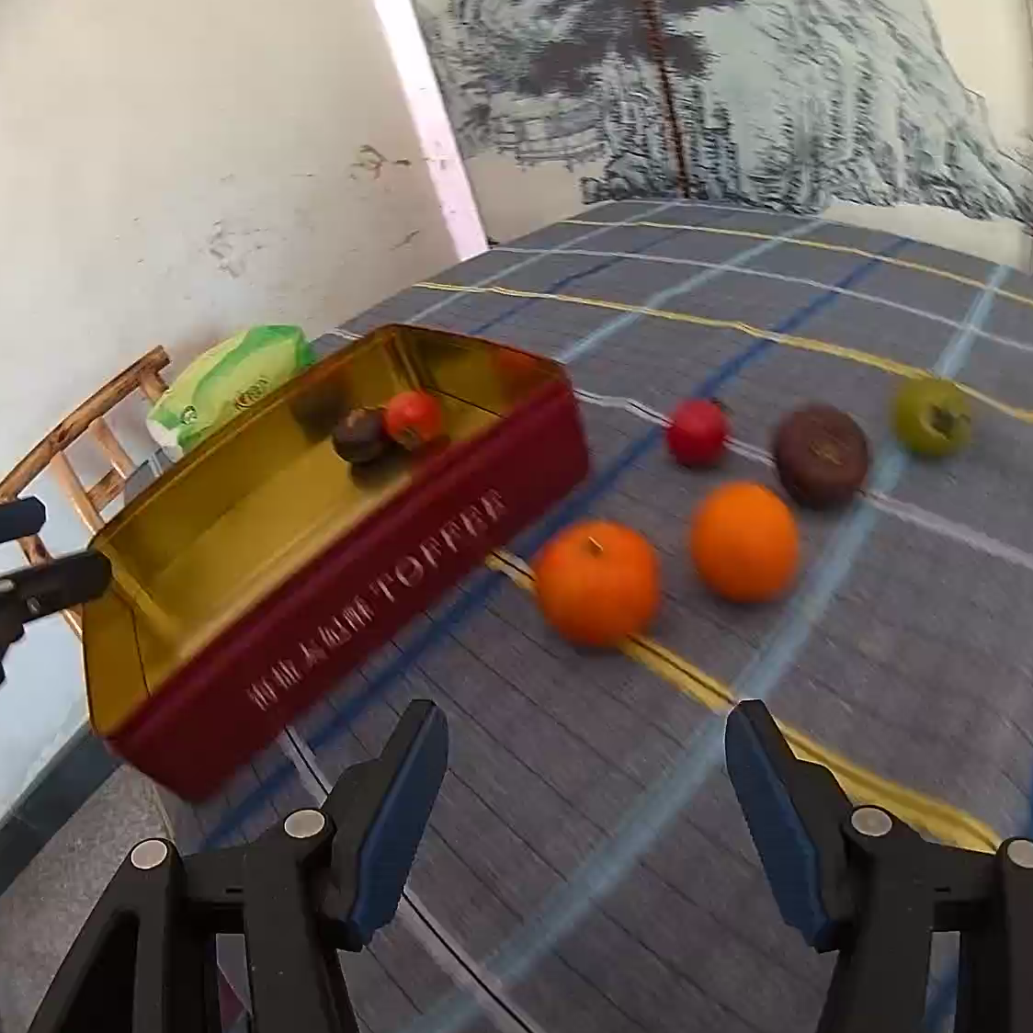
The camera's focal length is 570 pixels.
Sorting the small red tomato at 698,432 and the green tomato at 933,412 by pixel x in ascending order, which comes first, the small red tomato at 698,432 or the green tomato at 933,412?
the small red tomato
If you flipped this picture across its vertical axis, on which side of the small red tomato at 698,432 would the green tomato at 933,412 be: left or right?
left
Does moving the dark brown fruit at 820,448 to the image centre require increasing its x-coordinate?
no
